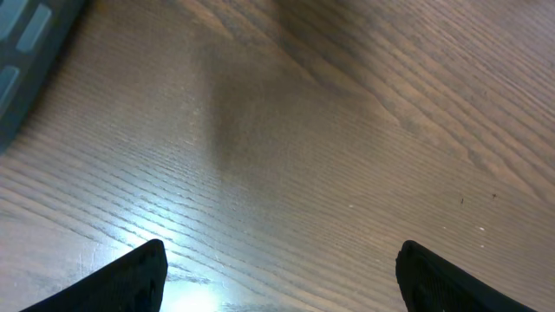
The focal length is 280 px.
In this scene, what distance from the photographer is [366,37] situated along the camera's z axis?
0.802ft

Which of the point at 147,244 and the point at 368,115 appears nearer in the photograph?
the point at 147,244

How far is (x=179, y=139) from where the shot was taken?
0.22 metres

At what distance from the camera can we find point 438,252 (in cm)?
27.1

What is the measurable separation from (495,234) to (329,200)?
18.5 centimetres

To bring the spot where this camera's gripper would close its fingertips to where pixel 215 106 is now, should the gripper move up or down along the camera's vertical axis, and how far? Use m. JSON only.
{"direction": "up", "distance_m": 0.073}

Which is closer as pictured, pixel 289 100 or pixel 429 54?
pixel 289 100

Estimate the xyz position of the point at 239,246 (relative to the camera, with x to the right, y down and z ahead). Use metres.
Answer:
(-0.033, 0.074, 0.231)

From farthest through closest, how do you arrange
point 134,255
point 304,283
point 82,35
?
point 304,283, point 82,35, point 134,255

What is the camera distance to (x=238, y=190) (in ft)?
0.75

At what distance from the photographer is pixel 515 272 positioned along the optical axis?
0.29 m

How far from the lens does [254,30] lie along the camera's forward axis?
0.738 ft

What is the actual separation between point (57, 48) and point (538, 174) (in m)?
0.44

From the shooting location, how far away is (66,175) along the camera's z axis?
0.20m

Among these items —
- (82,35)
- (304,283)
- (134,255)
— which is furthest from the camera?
(304,283)

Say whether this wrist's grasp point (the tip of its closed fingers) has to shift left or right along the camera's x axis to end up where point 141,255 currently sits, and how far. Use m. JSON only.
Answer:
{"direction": "left", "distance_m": 0.040}

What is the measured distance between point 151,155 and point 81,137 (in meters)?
0.05

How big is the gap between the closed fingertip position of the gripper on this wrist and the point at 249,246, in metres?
0.15

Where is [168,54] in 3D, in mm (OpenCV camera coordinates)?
(-85, -78, 213)

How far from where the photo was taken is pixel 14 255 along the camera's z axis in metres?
0.20

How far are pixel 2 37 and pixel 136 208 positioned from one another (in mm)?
127

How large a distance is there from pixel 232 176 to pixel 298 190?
0.06 m

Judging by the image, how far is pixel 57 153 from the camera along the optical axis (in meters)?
0.20

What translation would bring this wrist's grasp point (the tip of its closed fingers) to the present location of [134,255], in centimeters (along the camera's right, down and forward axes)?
(-4.1, -0.6, -1.5)

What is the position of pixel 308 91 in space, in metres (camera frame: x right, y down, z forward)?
(0.024, -0.055, 0.236)

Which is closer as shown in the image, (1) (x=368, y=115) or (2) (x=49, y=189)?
(2) (x=49, y=189)

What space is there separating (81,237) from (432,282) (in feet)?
0.76
